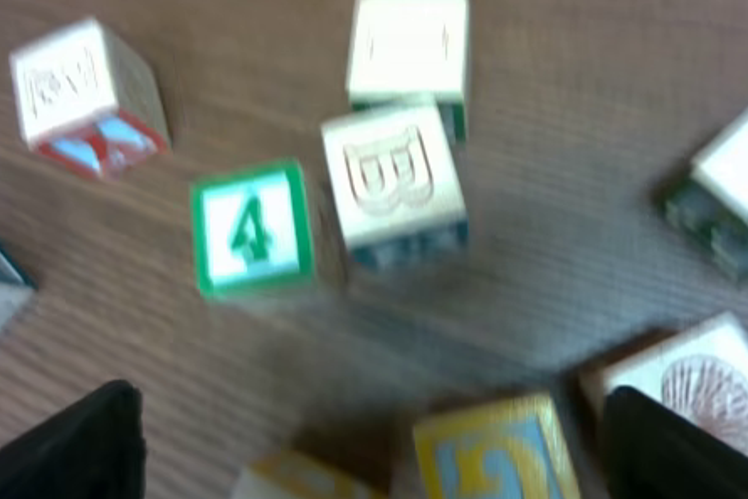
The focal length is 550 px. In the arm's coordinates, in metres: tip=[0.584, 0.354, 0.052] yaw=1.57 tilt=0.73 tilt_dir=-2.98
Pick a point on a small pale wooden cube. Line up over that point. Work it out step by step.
Small pale wooden cube: at (289, 486)
Spot straight below the gripper: (412, 400)
Error right in the picture ≈ -0.024 m
Error up in the picture ≈ -0.017 m
Picture right, in the arm's axes = (cos(yaw), sin(yaw)) = (cos(1.57), sin(1.57)) = (0.001, 1.000)
Picture up, in the arm's axes = (-sin(yaw), cos(yaw)) = (-1.000, 0.001)
Move = error right · picture right + error up · picture up = -0.024 · (0.001, 1.000) + (-0.017) · (-1.000, 0.001) = (0.017, -0.024) m
Goal = tip + move = (0.584, 0.354) + (0.017, -0.024) = (0.601, 0.330) m
Length of the move = √(0.017² + (-0.024)²) = 0.029 m
Lined up already (within 0.02 m)? 0.029 ≥ 0.02, so no
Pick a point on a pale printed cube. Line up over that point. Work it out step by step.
Pale printed cube: at (400, 207)
Spot straight below the gripper: (412, 400)
Error right in the picture ≈ 0.001 m
Error up in the picture ≈ 0.044 m
Picture right, in the arm's axes = (cos(yaw), sin(yaw)) = (cos(1.57), sin(1.57)) = (0.001, 1.000)
Picture up, in the arm's axes = (-sin(yaw), cos(yaw)) = (-1.000, 0.001)
Move = error right · picture right + error up · picture up = 0.001 · (0.001, 1.000) + 0.044 · (-1.000, 0.001) = (-0.044, 0.001) m
Goal = tip + move = (0.584, 0.354) + (-0.044, 0.001) = (0.540, 0.355) m
Length of the move = √((-0.044)² + 0.001²) = 0.044 m
Lined up already (within 0.02 m)? 0.044 ≥ 0.02, so no
